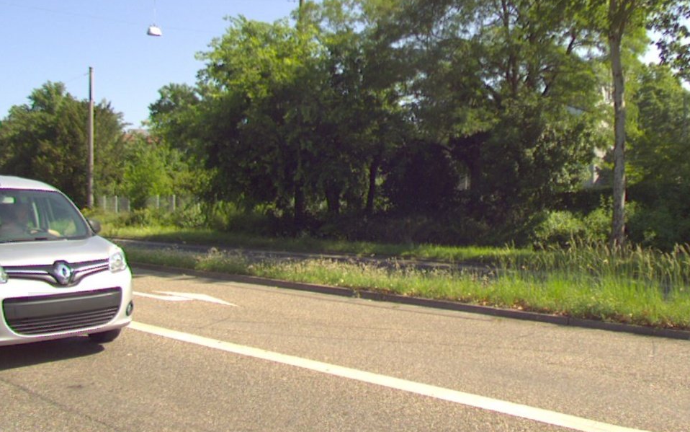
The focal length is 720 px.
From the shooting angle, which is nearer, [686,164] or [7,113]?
[686,164]

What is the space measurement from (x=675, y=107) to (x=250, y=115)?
52670 millimetres

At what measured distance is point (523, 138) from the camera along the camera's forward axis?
23.4 meters

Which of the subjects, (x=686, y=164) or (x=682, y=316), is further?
(x=686, y=164)

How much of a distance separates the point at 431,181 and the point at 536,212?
4.43 meters

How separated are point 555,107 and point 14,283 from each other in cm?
1919

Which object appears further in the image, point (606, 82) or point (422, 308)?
point (606, 82)

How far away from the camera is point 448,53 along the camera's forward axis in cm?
2155

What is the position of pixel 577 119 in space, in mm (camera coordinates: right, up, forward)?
(7976, 3222, 24312)

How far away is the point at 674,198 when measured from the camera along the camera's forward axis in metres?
24.7

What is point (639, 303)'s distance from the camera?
8.47 metres

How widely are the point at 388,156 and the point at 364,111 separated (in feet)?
6.68

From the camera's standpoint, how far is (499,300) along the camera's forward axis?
9.52 metres

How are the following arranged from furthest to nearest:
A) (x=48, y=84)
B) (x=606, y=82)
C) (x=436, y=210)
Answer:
(x=48, y=84)
(x=436, y=210)
(x=606, y=82)

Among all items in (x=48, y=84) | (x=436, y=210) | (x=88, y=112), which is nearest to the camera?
(x=436, y=210)

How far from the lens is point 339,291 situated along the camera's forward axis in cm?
1120

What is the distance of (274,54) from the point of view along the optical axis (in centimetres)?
2770

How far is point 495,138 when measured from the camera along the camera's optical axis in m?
22.4

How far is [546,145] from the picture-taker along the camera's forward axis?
22855 mm

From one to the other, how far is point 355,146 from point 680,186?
38.1 feet

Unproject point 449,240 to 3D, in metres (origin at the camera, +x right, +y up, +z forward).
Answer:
(3.54, -0.81, 24.22)

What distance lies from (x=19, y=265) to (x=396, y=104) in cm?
2300

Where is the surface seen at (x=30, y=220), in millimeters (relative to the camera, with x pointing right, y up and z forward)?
(-3918, -49, 9109)
